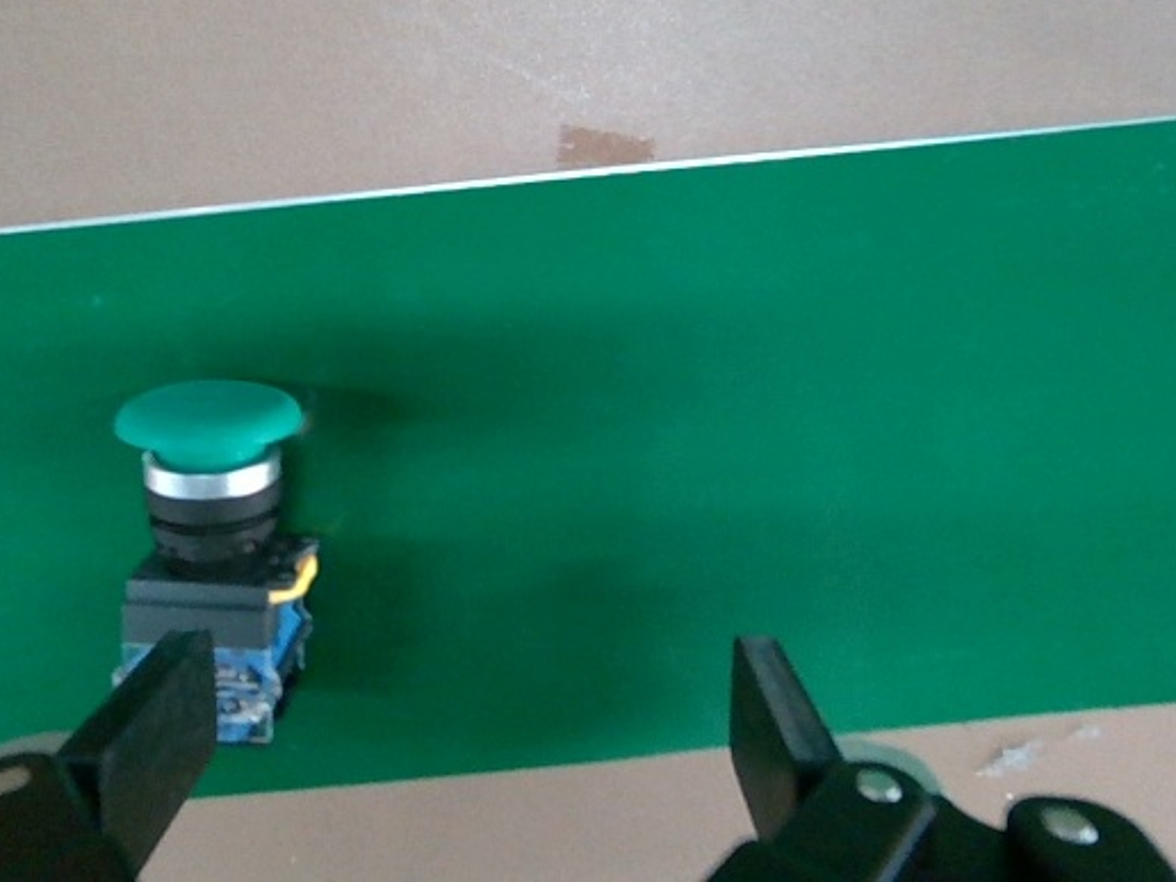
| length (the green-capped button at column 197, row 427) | 1.6 inches |
